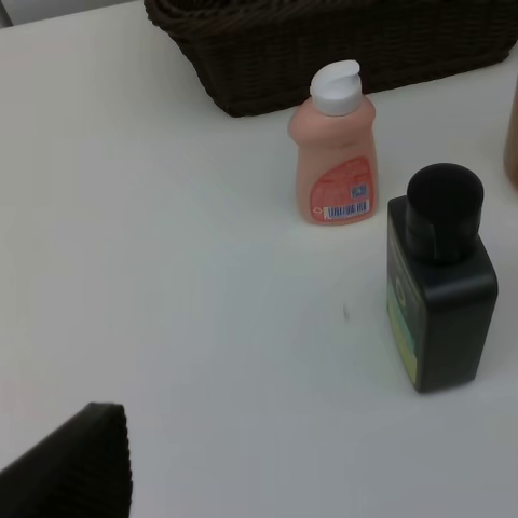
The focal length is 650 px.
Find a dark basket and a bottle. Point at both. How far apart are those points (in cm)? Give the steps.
Dark basket: pixel (257, 53), depth ≈ 46.6 cm
Bottle: pixel (441, 275), depth ≈ 28.9 cm
Difference across the image ≈ 17.9 cm
Depth difference = 46.6 - 28.9 = 17.7 cm
Total distance = sqrt(difference across the image^2 + depth difference^2) = sqrt(17.9^2 + 17.7^2) = 25.2 cm
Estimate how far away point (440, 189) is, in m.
0.276
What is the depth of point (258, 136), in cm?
51.0
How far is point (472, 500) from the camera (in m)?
0.343
